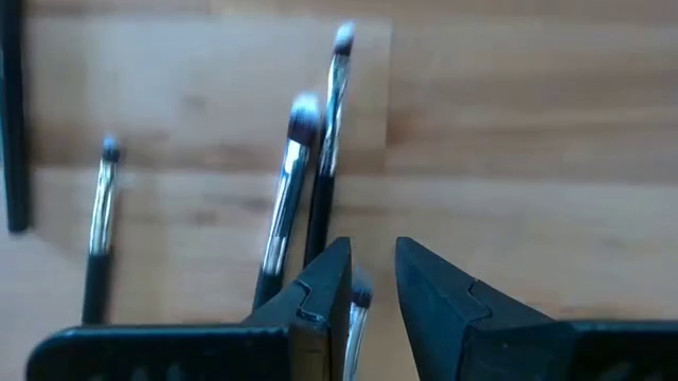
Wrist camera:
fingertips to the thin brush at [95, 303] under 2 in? no
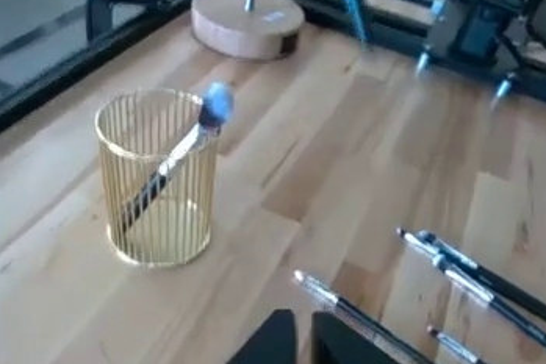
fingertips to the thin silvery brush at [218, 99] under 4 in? no
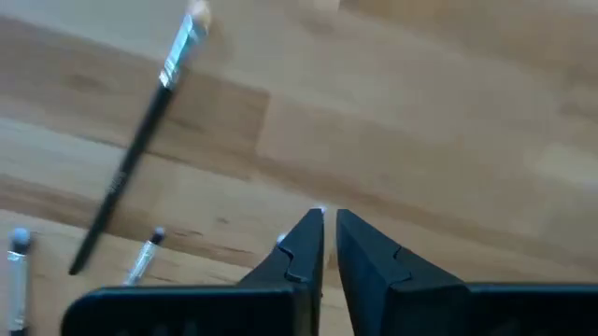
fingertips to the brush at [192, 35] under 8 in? yes
